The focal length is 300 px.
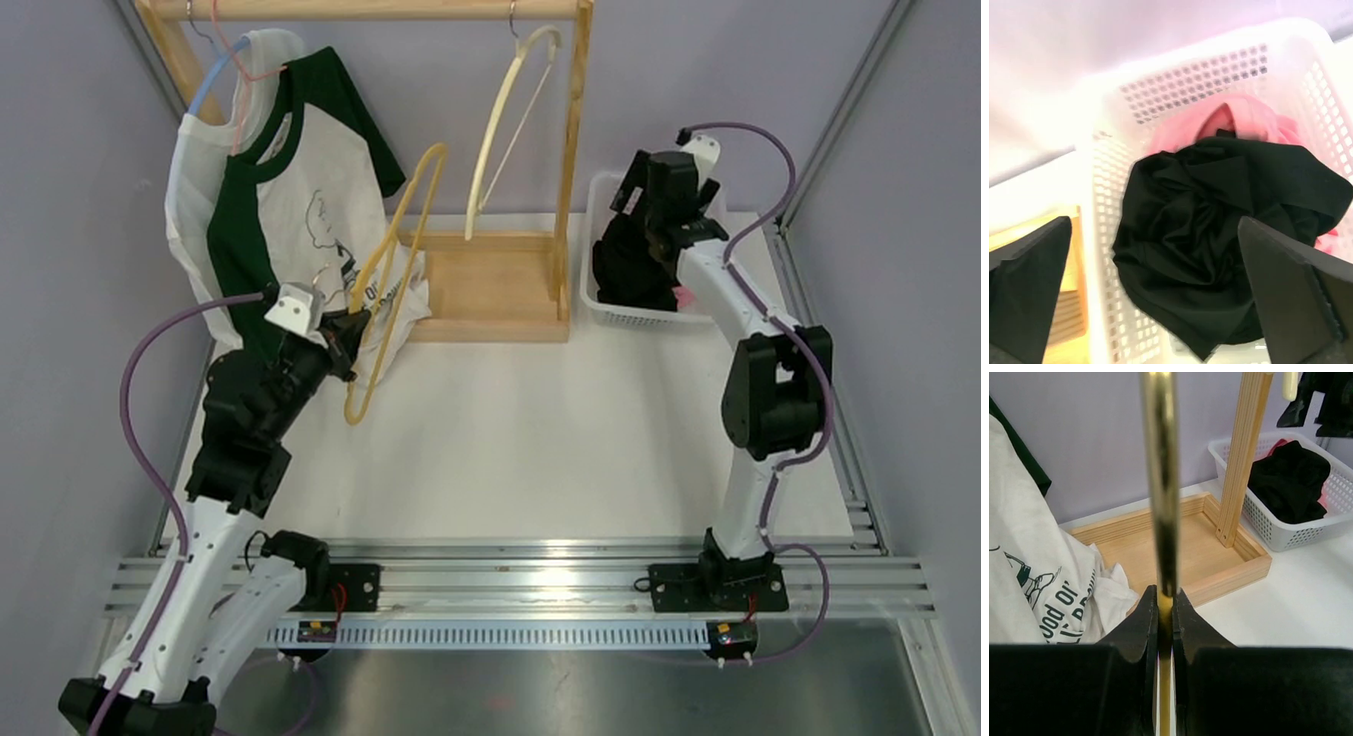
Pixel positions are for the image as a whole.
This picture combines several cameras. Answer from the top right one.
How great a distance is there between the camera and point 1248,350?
1.000 feet

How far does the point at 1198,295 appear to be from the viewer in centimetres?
24.4

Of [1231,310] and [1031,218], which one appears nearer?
[1231,310]

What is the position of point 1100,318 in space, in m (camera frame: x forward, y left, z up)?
(0.255, 0.062, -0.120)

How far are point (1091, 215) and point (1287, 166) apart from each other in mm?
181

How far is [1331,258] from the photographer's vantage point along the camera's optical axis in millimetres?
94

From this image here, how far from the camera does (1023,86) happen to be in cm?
30.6

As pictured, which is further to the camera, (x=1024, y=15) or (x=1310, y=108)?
(x=1310, y=108)

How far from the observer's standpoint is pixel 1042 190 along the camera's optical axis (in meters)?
0.428

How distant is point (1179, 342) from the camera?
32.5 cm

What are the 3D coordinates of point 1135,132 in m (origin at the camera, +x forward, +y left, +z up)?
(0.392, 0.047, 0.065)

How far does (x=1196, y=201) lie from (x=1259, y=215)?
0.162ft

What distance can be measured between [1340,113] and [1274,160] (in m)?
0.098

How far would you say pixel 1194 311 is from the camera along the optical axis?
0.245 meters

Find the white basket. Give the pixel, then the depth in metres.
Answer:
[1337,99], 0.273 metres

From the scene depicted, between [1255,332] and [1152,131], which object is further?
[1152,131]

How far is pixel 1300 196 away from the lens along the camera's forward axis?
231 mm

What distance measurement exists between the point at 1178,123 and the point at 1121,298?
192mm
